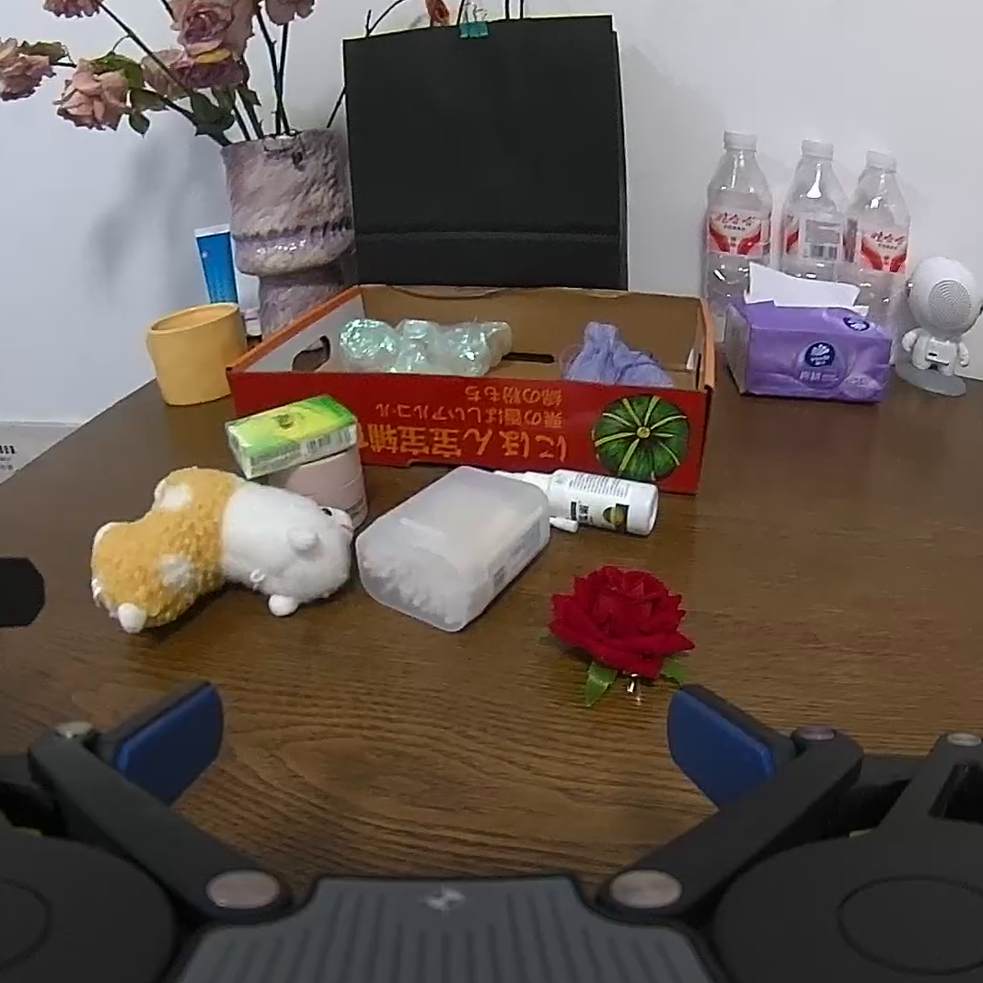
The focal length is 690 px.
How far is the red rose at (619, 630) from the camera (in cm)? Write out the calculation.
Actual span ~ 5.8 cm
Edges: (602, 567), (637, 695)
Apparent span = sqrt((637 - 602)**2 + (695 - 567)**2) = 133 px
Distance = focal length * actual span / apparent span = 690 * 5.8 / 133 = 30.1 cm
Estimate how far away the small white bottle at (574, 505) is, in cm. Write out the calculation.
Actual span ~ 3.6 cm
Edges: (571, 532), (579, 471)
Apparent span = sqrt((579 - 571)**2 + (532 - 471)**2) = 62 px
Distance = focal length * actual span / apparent span = 690 * 3.6 / 62 = 40.1 cm
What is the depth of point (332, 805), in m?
0.244
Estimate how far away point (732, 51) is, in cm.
50.8
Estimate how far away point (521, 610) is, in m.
0.333
